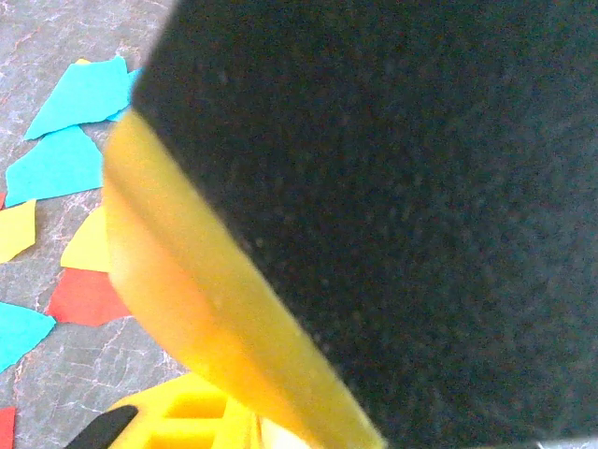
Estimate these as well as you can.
Quick one: point (153, 367) or point (32, 170), which is farther out from the camera?
A: point (32, 170)
B: point (153, 367)
A: point (32, 170)
What depth would a depth sensor at the camera report for point (81, 311)?
A: 23.9 cm
B: 11.0 cm
A: 23.9 cm
Point (64, 316) — depth?
A: 49.2 cm
B: 23.7 cm
B: 23.7 cm
Quick one: depth of point (149, 400)?
A: 6.7 cm
B: 13.3 cm
A: 6.7 cm
